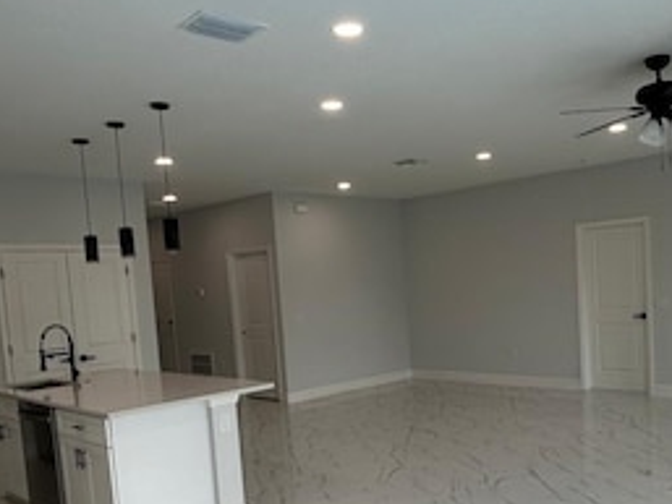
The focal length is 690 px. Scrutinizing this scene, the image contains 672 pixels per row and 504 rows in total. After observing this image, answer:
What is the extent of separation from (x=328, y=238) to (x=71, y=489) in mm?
5415

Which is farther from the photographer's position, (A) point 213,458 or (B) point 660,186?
(B) point 660,186

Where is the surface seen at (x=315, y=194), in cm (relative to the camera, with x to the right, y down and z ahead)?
(-20, -67, 909)

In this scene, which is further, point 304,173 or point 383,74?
point 304,173

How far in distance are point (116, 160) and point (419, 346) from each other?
198 inches

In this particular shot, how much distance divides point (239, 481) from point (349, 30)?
2669 millimetres

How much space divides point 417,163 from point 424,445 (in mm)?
2851

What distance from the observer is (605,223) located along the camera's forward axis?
778 cm

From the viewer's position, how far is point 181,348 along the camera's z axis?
34.3 ft

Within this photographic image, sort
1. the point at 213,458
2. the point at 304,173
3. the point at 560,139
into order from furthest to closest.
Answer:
the point at 304,173, the point at 560,139, the point at 213,458

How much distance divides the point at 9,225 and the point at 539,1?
537cm

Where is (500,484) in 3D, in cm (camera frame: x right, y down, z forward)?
(117, 164, 460)

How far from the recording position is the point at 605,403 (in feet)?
23.3

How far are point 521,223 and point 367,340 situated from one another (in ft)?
8.51

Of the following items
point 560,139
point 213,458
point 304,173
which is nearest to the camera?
point 213,458

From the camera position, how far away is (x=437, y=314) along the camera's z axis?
9523 millimetres

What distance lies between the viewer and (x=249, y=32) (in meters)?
3.50

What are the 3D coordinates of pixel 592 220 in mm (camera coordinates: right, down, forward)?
(3014, -335, 7887)

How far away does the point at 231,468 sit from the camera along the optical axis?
13.8ft

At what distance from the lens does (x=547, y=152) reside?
6.92 m

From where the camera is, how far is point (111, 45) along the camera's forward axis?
3642mm

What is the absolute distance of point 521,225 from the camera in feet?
28.1

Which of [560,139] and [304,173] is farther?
[304,173]
